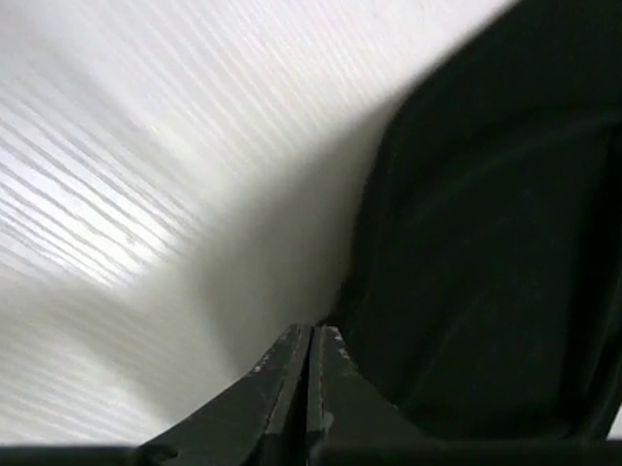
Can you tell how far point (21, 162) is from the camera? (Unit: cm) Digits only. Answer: 15
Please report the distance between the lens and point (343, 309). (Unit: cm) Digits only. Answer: 24
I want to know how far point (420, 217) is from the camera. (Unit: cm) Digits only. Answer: 26
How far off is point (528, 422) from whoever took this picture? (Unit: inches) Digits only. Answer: 14
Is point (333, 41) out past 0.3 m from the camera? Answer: no
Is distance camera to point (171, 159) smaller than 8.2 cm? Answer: no
